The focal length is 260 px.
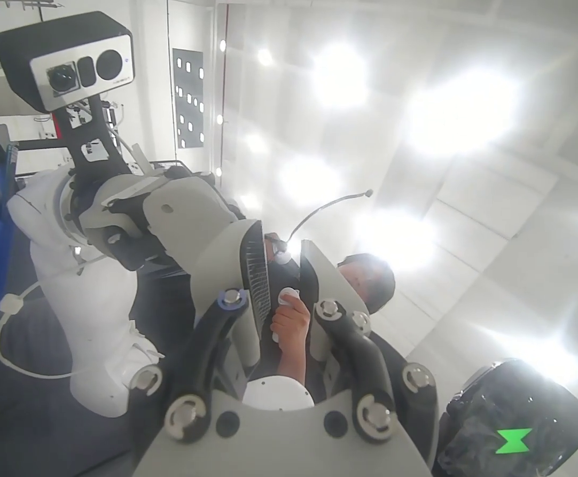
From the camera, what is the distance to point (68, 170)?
0.633 ft

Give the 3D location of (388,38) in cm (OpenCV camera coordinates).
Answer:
(151.1, -304.2, 381.9)

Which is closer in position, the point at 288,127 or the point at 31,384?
the point at 31,384

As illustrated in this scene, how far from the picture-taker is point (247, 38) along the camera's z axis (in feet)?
18.017

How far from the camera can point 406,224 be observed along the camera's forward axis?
489.9 centimetres

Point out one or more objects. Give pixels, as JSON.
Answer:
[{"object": "zip tie", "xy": [318, 209]}]

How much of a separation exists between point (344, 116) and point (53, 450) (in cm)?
518.6

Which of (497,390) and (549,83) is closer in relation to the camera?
(497,390)

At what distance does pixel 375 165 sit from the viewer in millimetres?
4604

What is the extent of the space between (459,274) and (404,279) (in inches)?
41.65

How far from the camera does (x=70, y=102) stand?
0.434 ft

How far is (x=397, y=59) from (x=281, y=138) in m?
2.683

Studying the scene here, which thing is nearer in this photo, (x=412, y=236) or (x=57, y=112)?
(x=57, y=112)

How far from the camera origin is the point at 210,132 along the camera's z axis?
272.49 inches

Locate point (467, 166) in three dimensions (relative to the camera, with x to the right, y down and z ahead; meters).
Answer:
(2.785, -1.129, 3.940)

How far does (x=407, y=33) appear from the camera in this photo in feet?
11.973

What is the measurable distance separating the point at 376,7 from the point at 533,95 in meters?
2.568

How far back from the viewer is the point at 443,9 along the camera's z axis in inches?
130.99
